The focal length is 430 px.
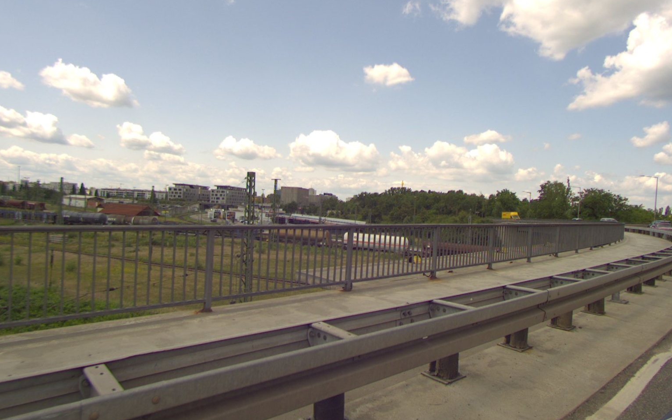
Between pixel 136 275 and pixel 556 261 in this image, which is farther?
pixel 136 275

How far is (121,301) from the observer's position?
33.0m

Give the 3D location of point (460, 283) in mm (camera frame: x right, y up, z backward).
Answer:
(2183, -1244, -7725)

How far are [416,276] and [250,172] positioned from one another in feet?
63.2

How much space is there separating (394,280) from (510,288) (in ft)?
6.53

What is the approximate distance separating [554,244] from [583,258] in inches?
40.6

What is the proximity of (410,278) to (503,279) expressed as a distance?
194 cm

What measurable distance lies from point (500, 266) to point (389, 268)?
302cm

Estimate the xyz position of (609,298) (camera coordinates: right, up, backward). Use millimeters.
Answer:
(4575, -1419, -7476)

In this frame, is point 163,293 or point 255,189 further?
point 163,293

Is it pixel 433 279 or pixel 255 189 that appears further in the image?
pixel 255 189

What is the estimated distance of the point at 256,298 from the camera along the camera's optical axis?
42056 millimetres

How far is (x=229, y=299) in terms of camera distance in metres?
40.7

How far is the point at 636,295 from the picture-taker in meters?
7.89

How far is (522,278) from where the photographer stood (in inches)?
344

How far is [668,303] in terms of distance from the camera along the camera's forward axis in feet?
24.3

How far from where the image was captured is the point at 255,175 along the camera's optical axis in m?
26.2

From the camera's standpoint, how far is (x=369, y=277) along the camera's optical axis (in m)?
6.99

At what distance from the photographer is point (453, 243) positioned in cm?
876

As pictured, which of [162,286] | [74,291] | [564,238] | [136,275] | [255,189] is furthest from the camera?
[136,275]

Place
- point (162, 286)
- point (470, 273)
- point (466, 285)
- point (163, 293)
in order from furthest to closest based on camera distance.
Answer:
point (162, 286) > point (163, 293) > point (470, 273) > point (466, 285)

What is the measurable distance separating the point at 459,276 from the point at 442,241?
0.75 metres

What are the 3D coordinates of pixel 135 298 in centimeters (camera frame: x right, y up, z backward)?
(-1848, -783, -3932)
